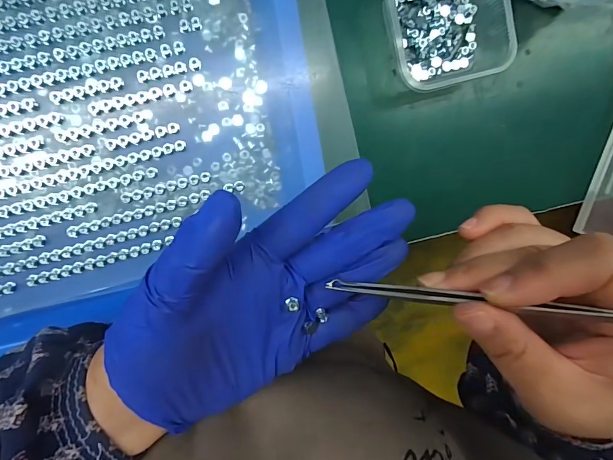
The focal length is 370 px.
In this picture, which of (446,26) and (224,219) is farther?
(446,26)

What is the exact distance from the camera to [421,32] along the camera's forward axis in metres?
0.26

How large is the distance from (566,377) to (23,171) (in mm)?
278

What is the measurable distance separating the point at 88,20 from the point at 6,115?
6.9 cm

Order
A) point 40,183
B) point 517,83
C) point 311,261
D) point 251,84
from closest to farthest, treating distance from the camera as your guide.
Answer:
point 311,261, point 40,183, point 251,84, point 517,83

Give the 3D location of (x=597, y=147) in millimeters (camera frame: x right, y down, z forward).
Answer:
(226, -65, 307)

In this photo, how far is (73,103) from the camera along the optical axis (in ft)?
0.65

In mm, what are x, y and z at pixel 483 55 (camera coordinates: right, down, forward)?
(126, -126, 275)

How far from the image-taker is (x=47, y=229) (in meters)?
0.20

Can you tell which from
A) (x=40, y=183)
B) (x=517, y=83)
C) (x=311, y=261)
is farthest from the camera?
(x=517, y=83)

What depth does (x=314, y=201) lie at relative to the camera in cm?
17.2

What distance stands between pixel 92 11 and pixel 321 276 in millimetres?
190

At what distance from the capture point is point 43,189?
0.657 ft

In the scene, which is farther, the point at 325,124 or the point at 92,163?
the point at 325,124

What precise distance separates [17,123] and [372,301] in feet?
0.70

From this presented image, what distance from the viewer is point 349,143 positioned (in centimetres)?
23.2

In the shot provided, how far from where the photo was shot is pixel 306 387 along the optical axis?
21.0cm

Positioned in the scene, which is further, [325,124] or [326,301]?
[325,124]

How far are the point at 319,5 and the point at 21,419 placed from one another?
25.1cm

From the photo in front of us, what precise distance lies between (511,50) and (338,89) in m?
0.12

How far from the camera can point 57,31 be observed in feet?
0.63

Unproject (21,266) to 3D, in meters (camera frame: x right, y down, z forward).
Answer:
(-0.165, 0.021, 0.203)

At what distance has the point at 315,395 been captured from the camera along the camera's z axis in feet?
0.68
